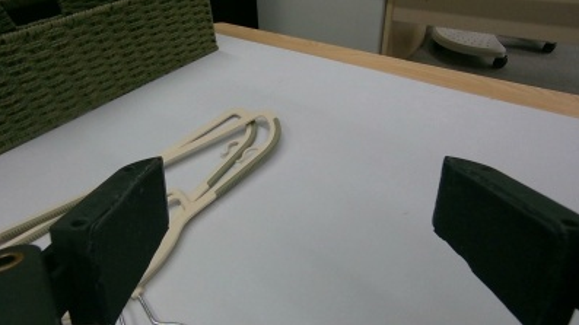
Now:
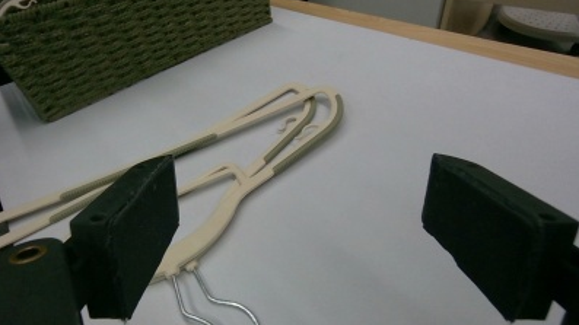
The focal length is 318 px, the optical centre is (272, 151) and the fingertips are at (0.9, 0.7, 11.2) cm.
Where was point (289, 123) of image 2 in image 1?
[232, 147]
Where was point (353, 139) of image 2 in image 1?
[292, 158]
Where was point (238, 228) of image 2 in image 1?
[183, 251]
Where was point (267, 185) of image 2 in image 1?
[210, 208]
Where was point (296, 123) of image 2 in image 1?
[238, 146]
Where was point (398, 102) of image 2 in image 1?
[332, 123]
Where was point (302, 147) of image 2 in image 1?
[243, 170]
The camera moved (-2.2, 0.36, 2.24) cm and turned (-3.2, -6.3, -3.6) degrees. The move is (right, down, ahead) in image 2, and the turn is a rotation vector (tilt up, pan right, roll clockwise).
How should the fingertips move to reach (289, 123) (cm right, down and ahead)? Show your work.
Same point in image 1: (232, 147)
Lens distortion: small
Without the rotation = (232, 147) rotated by (3.2, 6.3, 3.6) degrees = (268, 128)
Disparity in x = 268 - 289 = -21 px
Pixels from centre = 268 - 272 = -4 px
Depth = (focal length * move right - pixels from centre * move ahead) / disparity = (318 * (-2.2) - (-4) * 2.24) / (-21) = (-699.6 - (-8.96)) / (-21) = -690.64 / (-21) = 32.9 cm
Right of the camera = (x - centre x) * depth / focal length = (289 - 272) * 32.9 / 318 = 1.8 cm
Down from the camera = (y - centre y) * depth / focal length = (123 - 151) * 32.9 / 318 = -2.9 cm
Offset = (right, down, depth) - fingertips = (1.8, -2.9, 32.9) - (0.9, 0.7, 11.2) = (0.9, -3.6, 21.7) cm
Between the fingers? no
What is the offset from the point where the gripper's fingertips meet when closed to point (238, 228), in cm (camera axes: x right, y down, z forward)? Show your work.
Same point in image 1: (183, 251)
Lens distortion: small
Without the rotation = (183, 251) rotated by (3.2, 6.3, 3.6) degrees = (215, 225)
Disparity in x = 215 - 238 = -23 px
Pixels from centre = 215 - 272 = -57 px
Depth = (focal length * move right - pixels from centre * move ahead) / disparity = (318 * (-2.2) - (-57) * 2.24) / (-23) = (-699.6 - (-127.68)) / (-23) = -571.92 / (-23) = 24.9 cm
Right of the camera = (x - centre x) * depth / focal length = (238 - 272) * 24.9 / 318 = -2.7 cm
Down from the camera = (y - centre y) * depth / focal length = (228 - 151) * 24.9 / 318 = 6.0 cm
Offset = (right, down, depth) - fingertips = (-2.7, 6.0, 24.9) - (0.9, 0.7, 11.2) = (-3.6, 5.3, 13.7) cm
Between the fingers? no
